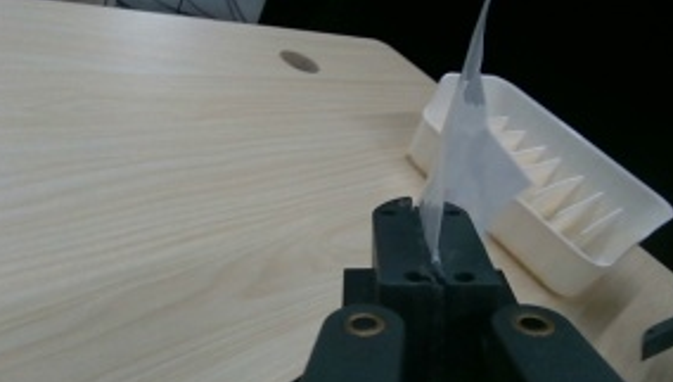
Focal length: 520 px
camera to pixel (271, 91) distance pls
Use cm.
Answer: Its depth is about 52.5 cm.
dist pixel (287, 231) to pixel (136, 195) (cm)?
Answer: 9.9 cm or so.
From where this photo was taken, how far away is pixel (103, 188) (cm)?
Answer: 32.4 cm.
Is pixel (287, 231) further away from the camera than pixel (614, 129)? Write 1 for yes and 0 for no.
Answer: 0
How far away from the viewer does pixel (302, 126) sit (cm)?
Answer: Roughly 49.2 cm.
How far off is pixel (136, 115) from whoever took this picture (cm)?
Answer: Around 39.9 cm.
Tell me the distance from the viewpoint to pixel (136, 195). Use cm.
Answer: Its depth is about 33.0 cm.
